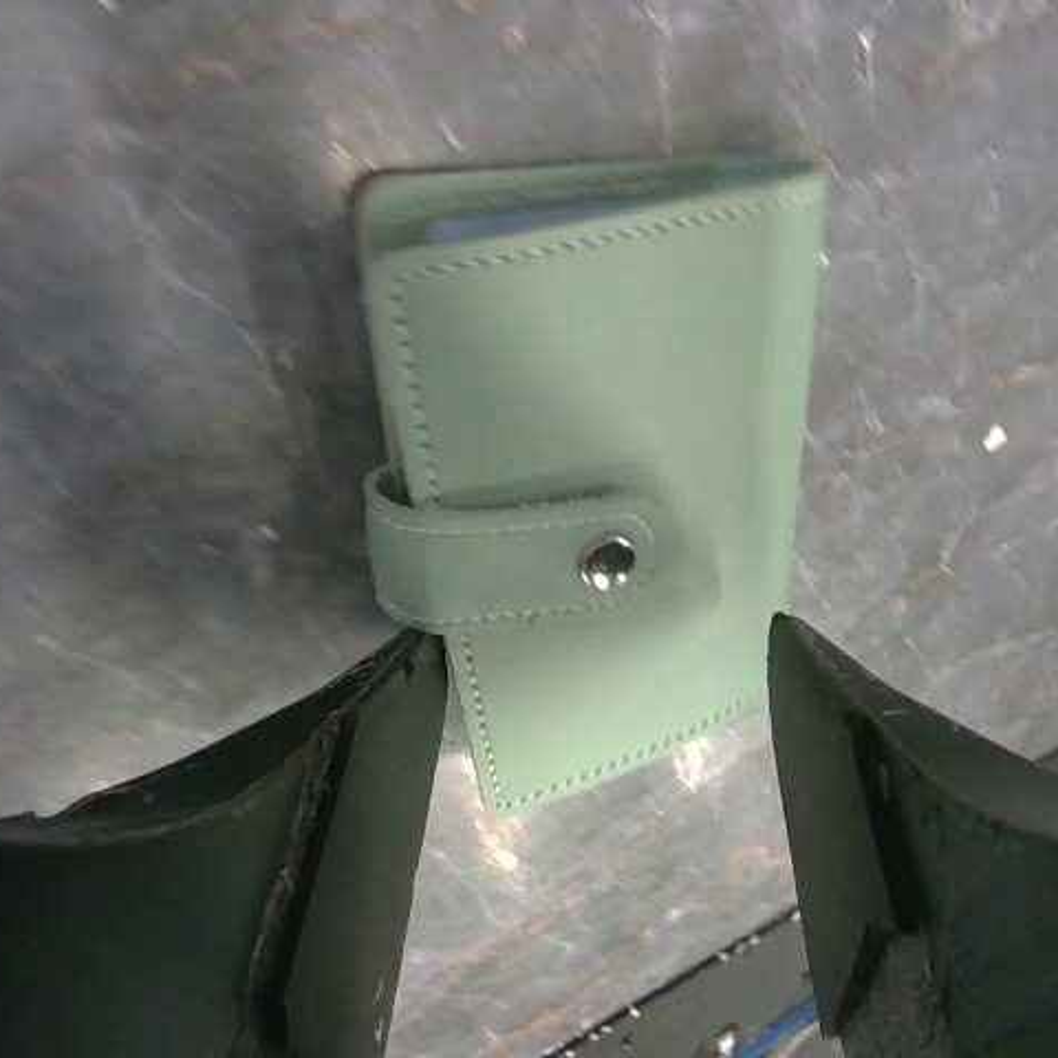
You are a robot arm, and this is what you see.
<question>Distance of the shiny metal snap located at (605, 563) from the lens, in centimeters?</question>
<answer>14.1 centimeters</answer>
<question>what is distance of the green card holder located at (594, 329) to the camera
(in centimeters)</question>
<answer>12.6 centimeters</answer>
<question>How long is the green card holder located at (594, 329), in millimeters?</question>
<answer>111 millimeters</answer>
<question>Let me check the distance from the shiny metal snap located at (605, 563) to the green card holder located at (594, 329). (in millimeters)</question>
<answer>38 millimeters</answer>
